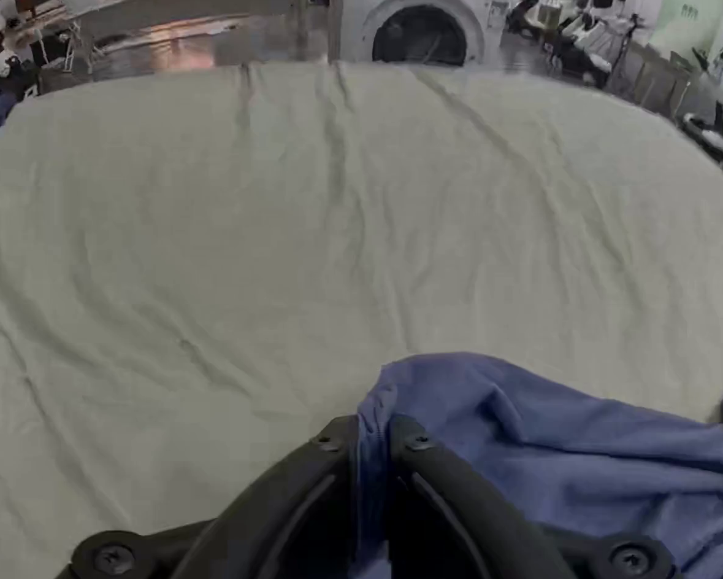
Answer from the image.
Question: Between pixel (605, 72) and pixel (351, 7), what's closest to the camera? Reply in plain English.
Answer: Out of pixel (605, 72) and pixel (351, 7), closest to the camera is pixel (351, 7).

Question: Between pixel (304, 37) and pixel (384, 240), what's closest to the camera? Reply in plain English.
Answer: Out of pixel (304, 37) and pixel (384, 240), closest to the camera is pixel (384, 240).

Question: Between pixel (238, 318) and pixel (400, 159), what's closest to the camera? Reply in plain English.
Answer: Out of pixel (238, 318) and pixel (400, 159), closest to the camera is pixel (238, 318).

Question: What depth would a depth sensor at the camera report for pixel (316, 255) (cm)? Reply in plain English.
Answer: The estimated depth of pixel (316, 255) from the camera is 27.6 cm.

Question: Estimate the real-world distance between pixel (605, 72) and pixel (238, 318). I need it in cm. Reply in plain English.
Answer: The distance separating pixel (605, 72) and pixel (238, 318) is roughly 460.8 cm.

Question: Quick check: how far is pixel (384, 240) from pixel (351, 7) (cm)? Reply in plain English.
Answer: distance from pixel (384, 240) to pixel (351, 7) is roughly 102.5 cm

